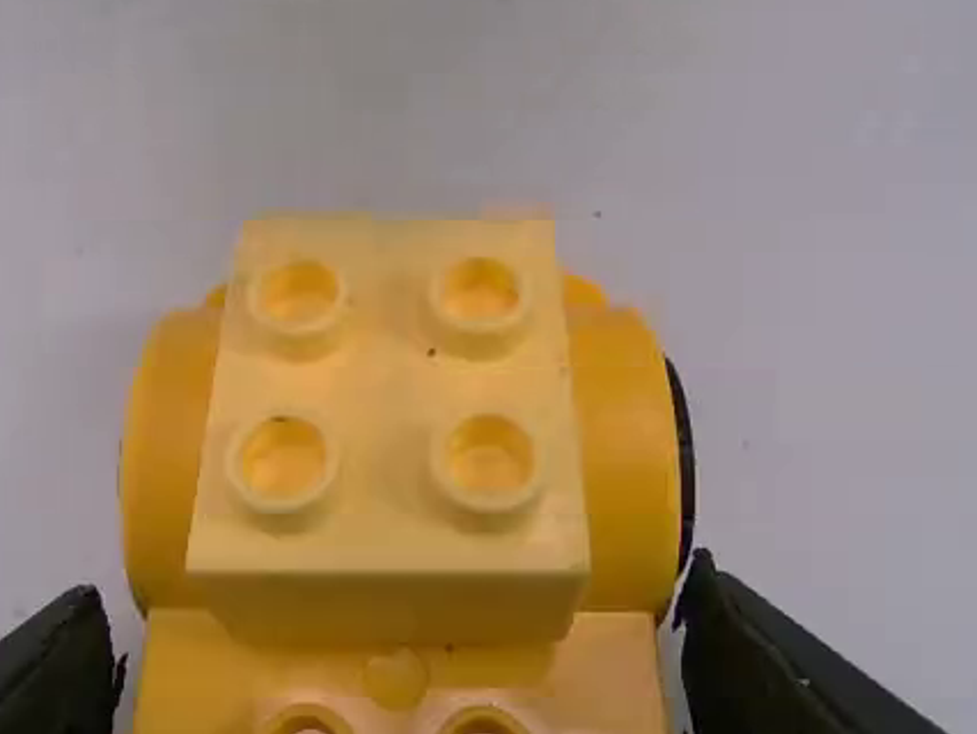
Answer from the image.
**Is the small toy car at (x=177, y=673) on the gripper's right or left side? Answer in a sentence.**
Compared with the jaws, the small toy car at (x=177, y=673) is off to the left.

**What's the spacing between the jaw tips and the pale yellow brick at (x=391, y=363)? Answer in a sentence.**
The pale yellow brick at (x=391, y=363) sits 33 mm from the gripper's fingertips.

